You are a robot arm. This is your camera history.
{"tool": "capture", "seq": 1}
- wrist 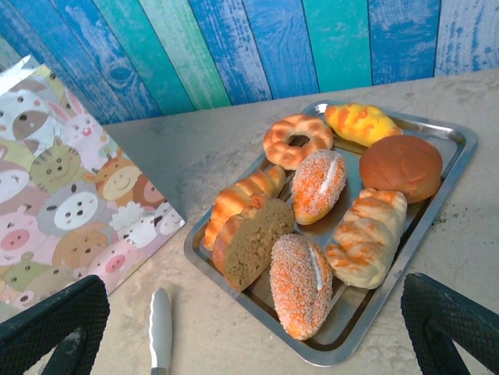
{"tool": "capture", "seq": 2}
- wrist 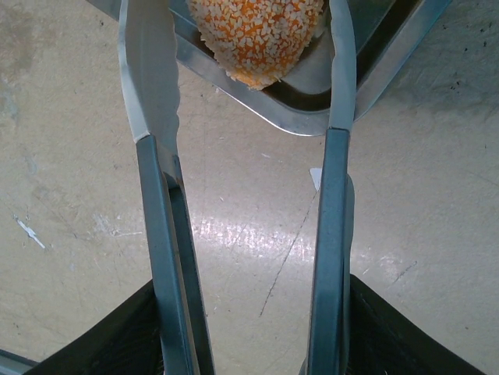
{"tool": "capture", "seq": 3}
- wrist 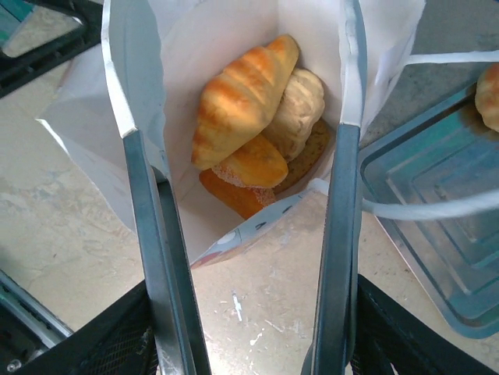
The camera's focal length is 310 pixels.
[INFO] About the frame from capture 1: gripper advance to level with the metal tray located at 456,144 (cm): 30.5
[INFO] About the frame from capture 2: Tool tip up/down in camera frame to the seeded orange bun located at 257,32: up
